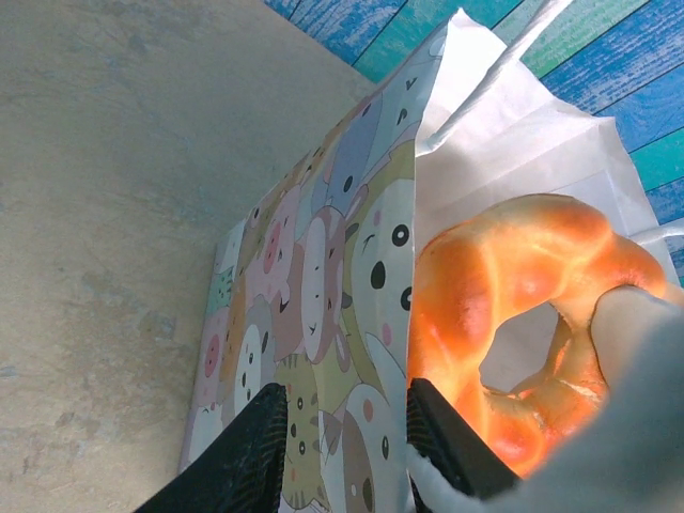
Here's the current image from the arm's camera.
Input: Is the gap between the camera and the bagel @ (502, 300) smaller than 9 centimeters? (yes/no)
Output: No
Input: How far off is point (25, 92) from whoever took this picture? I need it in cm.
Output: 30.4 centimeters
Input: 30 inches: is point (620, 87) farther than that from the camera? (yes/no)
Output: No
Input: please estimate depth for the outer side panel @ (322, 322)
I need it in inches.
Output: 5.8 inches
